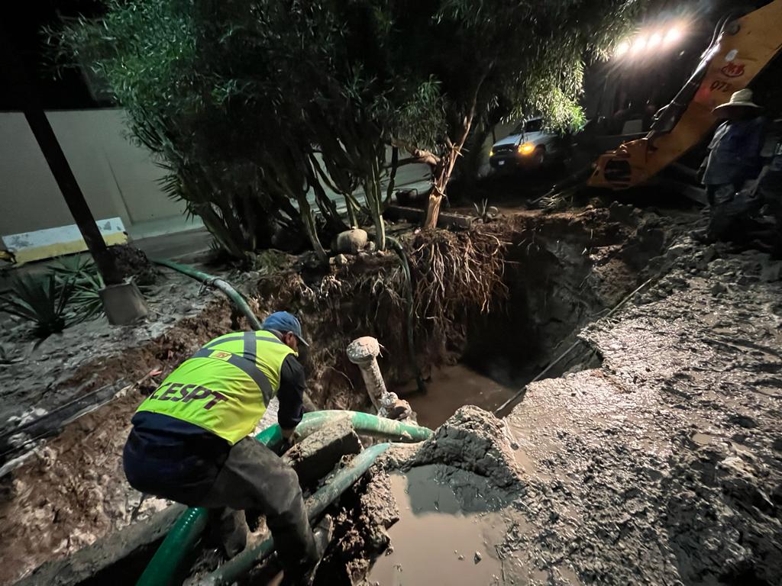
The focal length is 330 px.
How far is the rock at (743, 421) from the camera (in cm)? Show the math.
Opposite edges: (729, 418), (757, 424)
Physical span ≈ 13.2 cm
Span in pixels = √((757 − 729)² + (424 − 418)²) = 29 px
Depth = focal length × physical span ÷ span in pixels = 330 × 13.2 ÷ 29 = 150.2 cm
